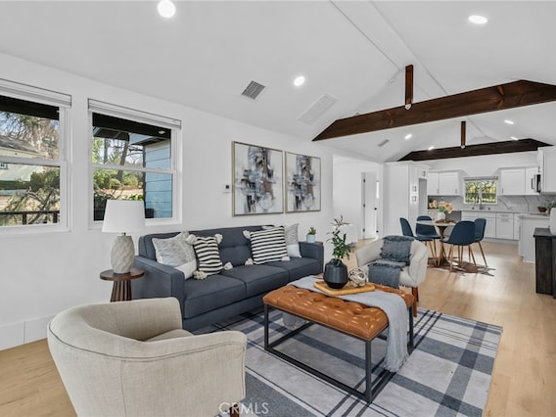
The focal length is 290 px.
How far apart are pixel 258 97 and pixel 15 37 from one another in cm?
241

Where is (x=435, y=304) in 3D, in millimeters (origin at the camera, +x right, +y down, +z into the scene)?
(1871, 1148, 3521)

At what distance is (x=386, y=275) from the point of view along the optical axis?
3.17 meters

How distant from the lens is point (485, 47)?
281 cm

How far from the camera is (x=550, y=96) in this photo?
3278mm

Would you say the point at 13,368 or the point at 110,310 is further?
the point at 13,368

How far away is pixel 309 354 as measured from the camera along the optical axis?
235 centimetres

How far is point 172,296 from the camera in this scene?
234cm

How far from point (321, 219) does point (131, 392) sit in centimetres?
494

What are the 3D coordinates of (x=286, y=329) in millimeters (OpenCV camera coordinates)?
(79, 1150, 2786)

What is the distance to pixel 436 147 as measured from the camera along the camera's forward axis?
27.2ft

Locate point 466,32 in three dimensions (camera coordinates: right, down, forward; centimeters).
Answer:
(166, -155, 261)

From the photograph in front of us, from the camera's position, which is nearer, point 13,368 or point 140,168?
point 13,368

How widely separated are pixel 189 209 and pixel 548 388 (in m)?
3.54

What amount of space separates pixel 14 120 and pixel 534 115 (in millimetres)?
6554

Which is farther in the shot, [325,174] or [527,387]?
[325,174]

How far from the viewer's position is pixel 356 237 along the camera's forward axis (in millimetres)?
7830

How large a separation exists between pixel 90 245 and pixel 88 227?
0.17m

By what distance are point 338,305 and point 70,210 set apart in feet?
8.32

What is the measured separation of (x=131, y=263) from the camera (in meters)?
2.48

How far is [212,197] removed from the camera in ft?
12.7

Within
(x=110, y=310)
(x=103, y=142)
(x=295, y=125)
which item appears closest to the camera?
(x=110, y=310)

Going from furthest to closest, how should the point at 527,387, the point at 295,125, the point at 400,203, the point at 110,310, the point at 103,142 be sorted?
the point at 400,203 > the point at 295,125 > the point at 103,142 > the point at 527,387 > the point at 110,310
